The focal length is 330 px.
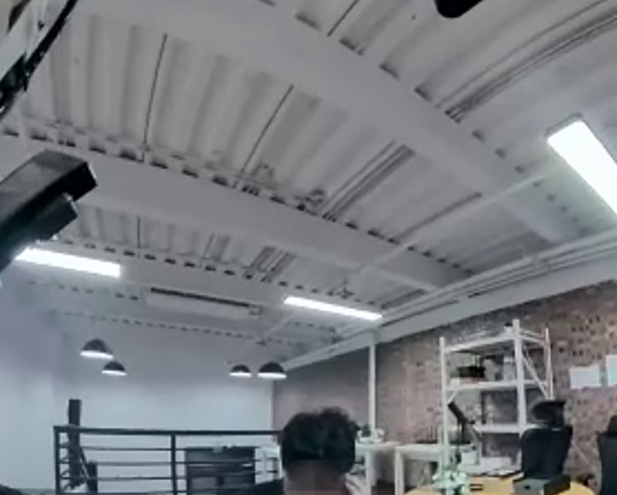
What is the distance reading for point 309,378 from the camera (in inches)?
226.42

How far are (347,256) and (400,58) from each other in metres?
1.83

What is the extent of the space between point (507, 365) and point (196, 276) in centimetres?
385.8

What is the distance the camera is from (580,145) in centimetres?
122.2

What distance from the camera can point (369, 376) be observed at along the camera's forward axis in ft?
15.54

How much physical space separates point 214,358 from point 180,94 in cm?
449.2

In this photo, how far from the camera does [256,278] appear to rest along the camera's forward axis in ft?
15.98

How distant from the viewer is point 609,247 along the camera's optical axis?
2.14 m

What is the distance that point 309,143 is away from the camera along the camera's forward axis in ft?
8.14

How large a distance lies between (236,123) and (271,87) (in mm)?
393

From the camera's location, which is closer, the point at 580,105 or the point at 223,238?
the point at 580,105

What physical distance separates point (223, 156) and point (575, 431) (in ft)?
12.16

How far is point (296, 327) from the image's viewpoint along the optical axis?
5654 millimetres

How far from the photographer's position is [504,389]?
9.091 feet

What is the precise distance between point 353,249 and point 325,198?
579mm

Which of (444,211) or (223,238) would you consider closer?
(444,211)

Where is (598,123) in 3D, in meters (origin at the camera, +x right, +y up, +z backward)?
(1.689, 0.942, -1.671)

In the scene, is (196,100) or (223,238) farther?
(223,238)

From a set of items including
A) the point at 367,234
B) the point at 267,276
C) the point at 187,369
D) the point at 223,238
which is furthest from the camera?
the point at 187,369

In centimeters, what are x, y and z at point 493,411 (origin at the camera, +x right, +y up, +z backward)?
(188.1, -168.4, -287.6)

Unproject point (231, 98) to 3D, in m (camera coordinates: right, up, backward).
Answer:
(-0.490, 0.902, -2.214)

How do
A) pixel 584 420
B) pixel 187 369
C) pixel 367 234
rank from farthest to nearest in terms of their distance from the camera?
pixel 187 369 → pixel 367 234 → pixel 584 420

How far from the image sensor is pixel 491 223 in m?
2.95
